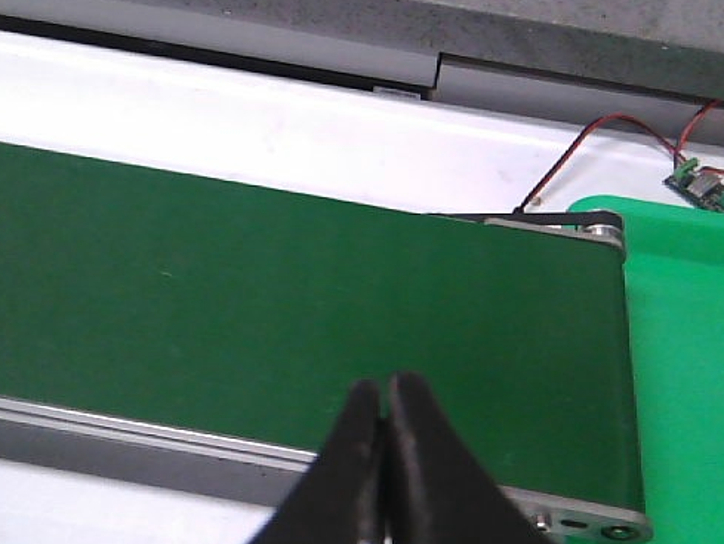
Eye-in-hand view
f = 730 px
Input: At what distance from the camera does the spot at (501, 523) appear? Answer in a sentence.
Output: The camera is 2.9 in from the spot at (501, 523).
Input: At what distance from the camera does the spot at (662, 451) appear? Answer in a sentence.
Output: The camera is 15.7 in from the spot at (662, 451).
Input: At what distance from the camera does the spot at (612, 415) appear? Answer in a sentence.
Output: The camera is 13.3 in from the spot at (612, 415).
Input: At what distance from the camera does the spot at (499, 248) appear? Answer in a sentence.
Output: The camera is 15.6 in from the spot at (499, 248).
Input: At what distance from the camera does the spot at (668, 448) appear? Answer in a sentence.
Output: The camera is 15.7 in from the spot at (668, 448).
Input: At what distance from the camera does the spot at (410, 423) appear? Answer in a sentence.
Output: The camera is 3.7 in from the spot at (410, 423).
